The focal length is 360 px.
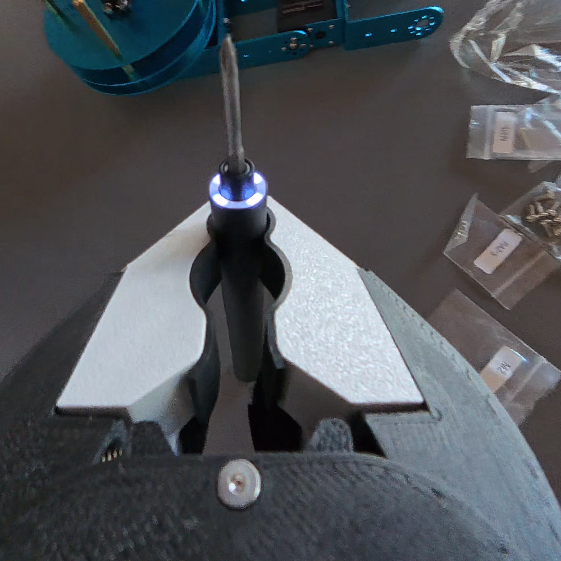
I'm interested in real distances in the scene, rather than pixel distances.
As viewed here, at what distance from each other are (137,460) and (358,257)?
0.641 feet

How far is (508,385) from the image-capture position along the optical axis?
0.21m

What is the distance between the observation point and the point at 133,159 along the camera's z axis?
25.9 cm

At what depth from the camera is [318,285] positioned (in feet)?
0.30

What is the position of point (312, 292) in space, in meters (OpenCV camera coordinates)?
(0.007, 0.002, 0.091)

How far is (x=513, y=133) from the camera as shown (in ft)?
0.75

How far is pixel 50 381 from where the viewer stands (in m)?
0.07

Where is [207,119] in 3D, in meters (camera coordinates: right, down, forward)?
(-0.056, -0.124, 0.258)

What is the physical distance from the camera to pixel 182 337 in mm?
77

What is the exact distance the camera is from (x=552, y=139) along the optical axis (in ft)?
0.74

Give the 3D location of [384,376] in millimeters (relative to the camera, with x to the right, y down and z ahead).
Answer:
(19, 17, 74)

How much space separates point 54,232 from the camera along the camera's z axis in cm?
25.7

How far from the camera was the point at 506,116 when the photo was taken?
230 mm

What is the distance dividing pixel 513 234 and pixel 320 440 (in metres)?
0.21

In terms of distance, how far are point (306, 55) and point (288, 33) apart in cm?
2.7
